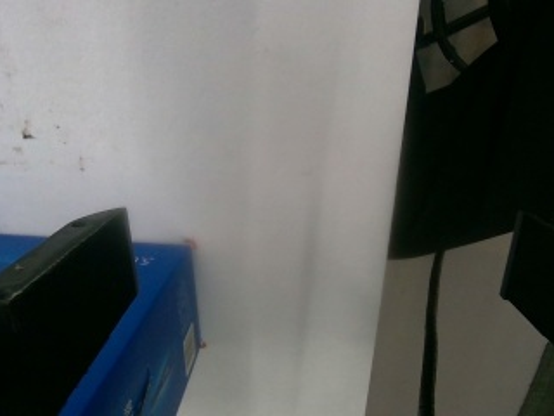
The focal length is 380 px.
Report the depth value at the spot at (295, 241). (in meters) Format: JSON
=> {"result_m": 0.28}
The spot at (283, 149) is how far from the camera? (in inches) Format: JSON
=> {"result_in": 10}
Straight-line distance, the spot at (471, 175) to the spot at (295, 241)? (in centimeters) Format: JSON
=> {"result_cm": 27}
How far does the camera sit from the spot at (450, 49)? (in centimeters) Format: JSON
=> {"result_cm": 69}
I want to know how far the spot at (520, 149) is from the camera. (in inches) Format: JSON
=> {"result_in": 16}
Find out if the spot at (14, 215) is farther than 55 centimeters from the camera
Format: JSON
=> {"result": false}
